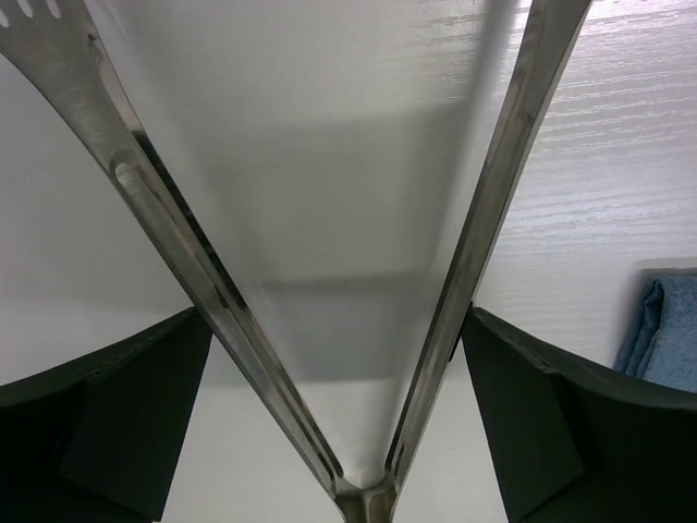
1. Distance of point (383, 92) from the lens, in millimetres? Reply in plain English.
Looking through the camera, point (383, 92) is about 110mm away.
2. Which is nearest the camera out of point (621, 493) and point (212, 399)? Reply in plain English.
Looking at point (621, 493) and point (212, 399), the camera sits closer to point (621, 493).
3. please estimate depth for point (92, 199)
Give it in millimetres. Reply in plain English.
Looking through the camera, point (92, 199) is about 129mm away.
